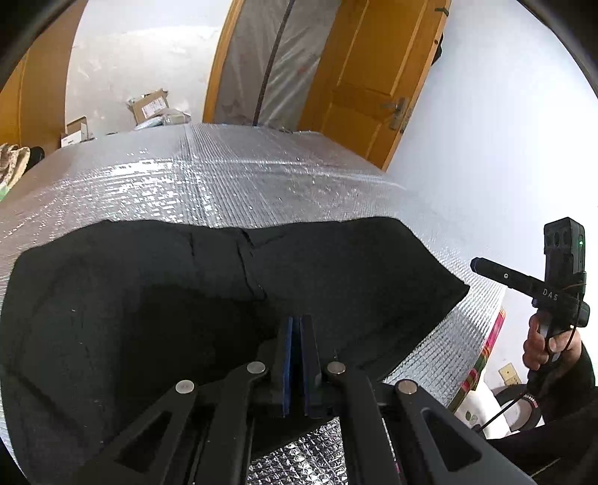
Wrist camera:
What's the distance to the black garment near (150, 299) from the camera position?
4.3 inches
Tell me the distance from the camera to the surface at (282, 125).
66.1 inches
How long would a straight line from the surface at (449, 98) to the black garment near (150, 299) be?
50.0 inches
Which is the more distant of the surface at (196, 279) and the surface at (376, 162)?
the surface at (376, 162)
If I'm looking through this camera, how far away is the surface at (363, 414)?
2.1 inches
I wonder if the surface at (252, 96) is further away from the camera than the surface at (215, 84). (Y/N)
Y
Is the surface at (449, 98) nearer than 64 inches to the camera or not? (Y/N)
Y
